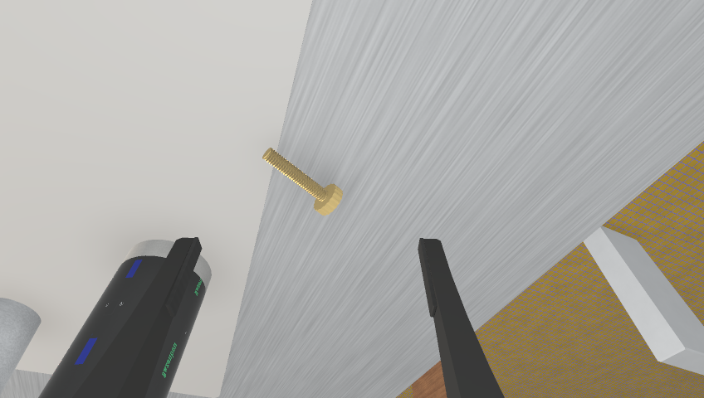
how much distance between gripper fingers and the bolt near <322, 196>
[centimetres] 8.8
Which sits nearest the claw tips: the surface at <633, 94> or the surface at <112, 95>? surface at <112, 95>
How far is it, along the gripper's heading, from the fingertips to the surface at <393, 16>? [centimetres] 9.2
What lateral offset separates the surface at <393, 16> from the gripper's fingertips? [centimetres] 3.4 to the right
